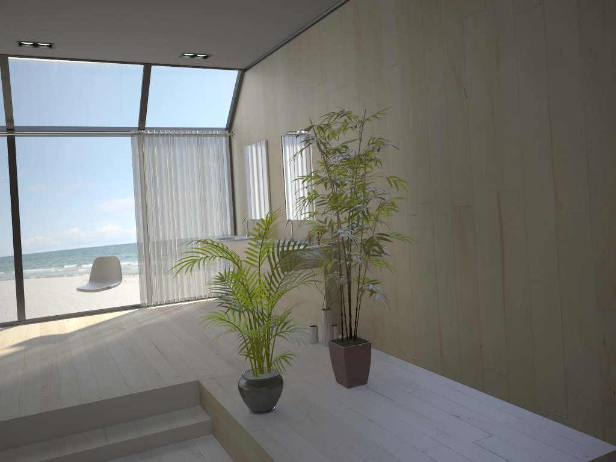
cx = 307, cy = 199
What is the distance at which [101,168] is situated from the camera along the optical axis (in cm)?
1574

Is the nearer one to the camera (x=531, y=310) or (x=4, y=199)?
(x=531, y=310)

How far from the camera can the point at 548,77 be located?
2604 mm

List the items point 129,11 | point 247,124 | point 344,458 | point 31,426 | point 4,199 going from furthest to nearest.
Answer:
point 4,199 → point 247,124 → point 129,11 → point 31,426 → point 344,458

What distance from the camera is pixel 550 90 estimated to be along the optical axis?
260cm

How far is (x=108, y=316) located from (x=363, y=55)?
13.3 feet

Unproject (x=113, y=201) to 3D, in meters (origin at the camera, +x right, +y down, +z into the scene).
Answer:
(-5.79, 0.06, 15.83)

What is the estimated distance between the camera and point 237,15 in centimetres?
448

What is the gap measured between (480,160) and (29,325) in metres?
5.02

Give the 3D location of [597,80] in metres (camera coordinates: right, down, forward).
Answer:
(1.29, -0.53, 2.38)

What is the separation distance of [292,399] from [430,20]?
2477 millimetres

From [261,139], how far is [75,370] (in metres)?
3.02

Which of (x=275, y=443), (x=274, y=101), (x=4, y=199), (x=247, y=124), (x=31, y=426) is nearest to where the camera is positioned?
(x=275, y=443)

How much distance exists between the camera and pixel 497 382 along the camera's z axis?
301cm

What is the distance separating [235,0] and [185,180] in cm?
288

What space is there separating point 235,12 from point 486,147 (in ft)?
8.09

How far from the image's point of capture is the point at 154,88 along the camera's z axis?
16227mm

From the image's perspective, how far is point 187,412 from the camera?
3.49 m

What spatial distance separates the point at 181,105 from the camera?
16.4 meters

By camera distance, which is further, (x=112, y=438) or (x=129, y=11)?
(x=129, y=11)

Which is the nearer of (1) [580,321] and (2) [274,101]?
(1) [580,321]

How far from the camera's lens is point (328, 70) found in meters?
4.53

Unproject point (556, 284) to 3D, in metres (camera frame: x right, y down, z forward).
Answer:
(1.23, 0.42, 2.63)
